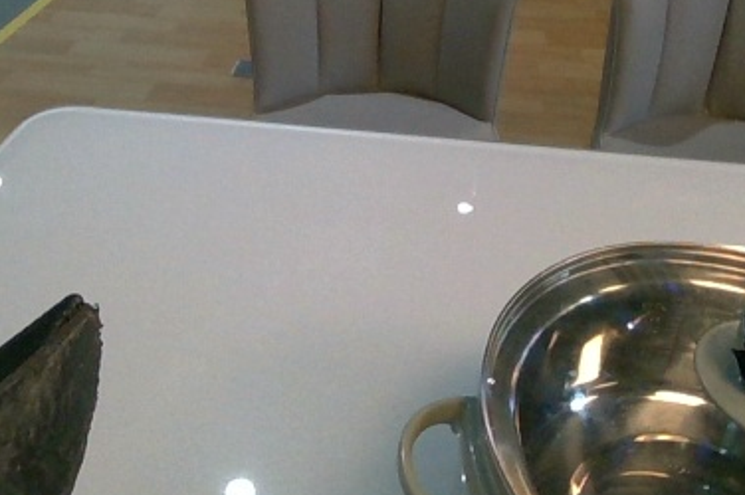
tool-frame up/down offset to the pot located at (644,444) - down 29.1 centimeters
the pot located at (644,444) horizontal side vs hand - right
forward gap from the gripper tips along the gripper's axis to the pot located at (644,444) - 22.4 centimeters
